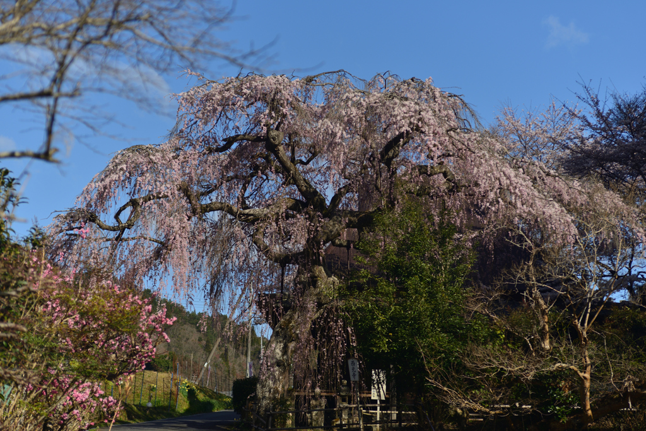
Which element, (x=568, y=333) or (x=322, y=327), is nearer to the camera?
(x=568, y=333)

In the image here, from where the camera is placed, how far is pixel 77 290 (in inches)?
440

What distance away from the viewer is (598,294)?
13844 mm

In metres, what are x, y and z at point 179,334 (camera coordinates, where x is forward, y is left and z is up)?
(54.12, 15.84, -13.16)

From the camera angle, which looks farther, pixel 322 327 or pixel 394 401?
pixel 394 401

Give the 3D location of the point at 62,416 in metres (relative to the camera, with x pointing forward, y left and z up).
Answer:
(11.27, 5.98, -4.61)

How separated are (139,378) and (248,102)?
27.3 meters

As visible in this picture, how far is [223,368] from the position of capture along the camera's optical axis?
208 feet

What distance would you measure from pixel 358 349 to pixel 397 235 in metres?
3.27

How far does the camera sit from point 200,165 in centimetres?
1404

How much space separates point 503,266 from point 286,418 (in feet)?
40.8

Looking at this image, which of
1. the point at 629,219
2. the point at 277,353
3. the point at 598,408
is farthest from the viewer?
the point at 629,219

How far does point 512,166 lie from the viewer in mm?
15250

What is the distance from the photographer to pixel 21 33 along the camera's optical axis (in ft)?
15.1

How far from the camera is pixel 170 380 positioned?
3728 centimetres

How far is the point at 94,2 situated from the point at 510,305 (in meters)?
17.4

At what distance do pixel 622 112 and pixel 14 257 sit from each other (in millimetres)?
22831

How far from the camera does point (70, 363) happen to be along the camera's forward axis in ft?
30.2

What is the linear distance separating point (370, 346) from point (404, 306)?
1361 millimetres

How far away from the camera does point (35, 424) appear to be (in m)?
9.30

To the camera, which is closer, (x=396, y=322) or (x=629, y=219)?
(x=396, y=322)

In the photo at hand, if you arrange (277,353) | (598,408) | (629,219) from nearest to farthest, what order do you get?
1. (598,408)
2. (277,353)
3. (629,219)

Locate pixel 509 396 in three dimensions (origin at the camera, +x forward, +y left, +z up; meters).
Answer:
(11.05, -4.20, -4.08)
